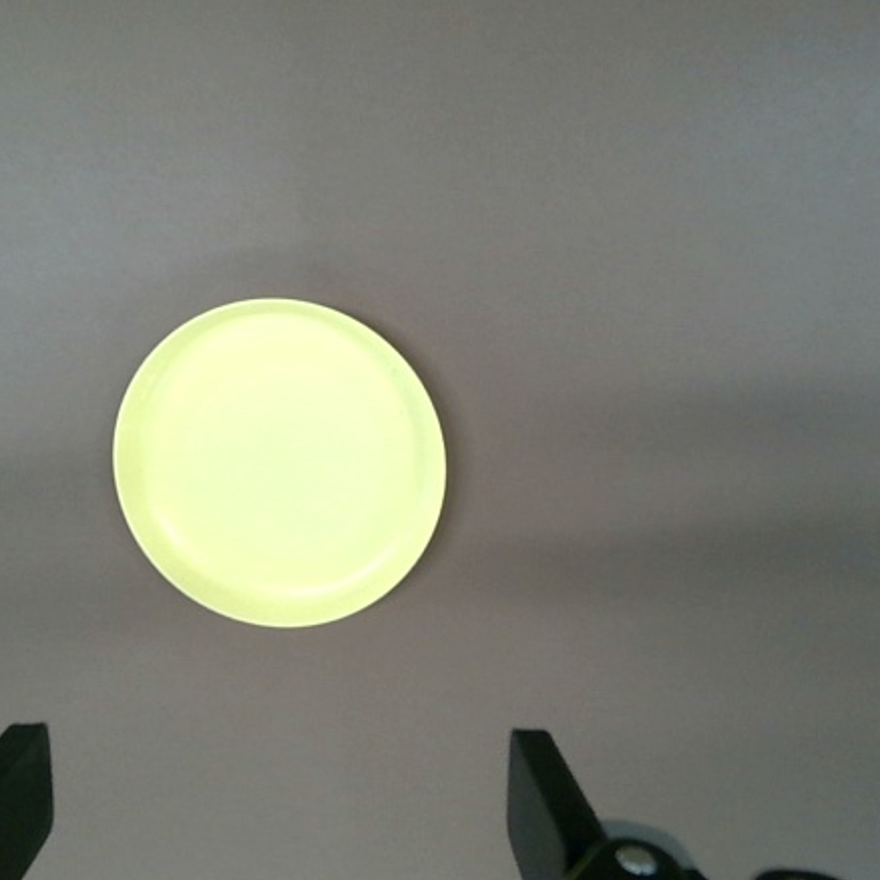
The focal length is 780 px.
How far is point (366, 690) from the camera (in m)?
0.471
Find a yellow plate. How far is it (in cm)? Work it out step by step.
Location: (280, 461)
Endpoints: (115, 463), (445, 463)
Apparent size = 445 - 115 = 330 px
True size ~ 18.5 cm
Distance = focal length * true size / apparent size = 780 * 18.5 / 330 = 43.7 cm
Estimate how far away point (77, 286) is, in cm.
43.7
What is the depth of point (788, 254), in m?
0.390
